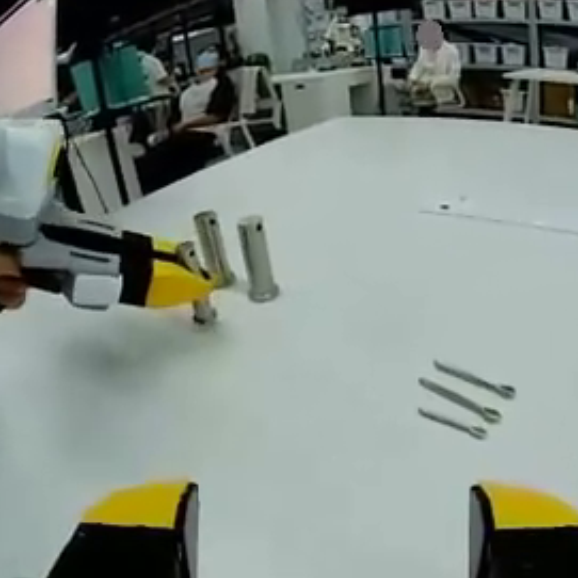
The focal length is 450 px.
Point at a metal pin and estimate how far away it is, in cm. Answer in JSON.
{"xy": [265, 289], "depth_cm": 35.1}
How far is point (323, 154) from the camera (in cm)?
76.7
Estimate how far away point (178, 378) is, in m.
0.281
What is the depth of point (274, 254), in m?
0.426
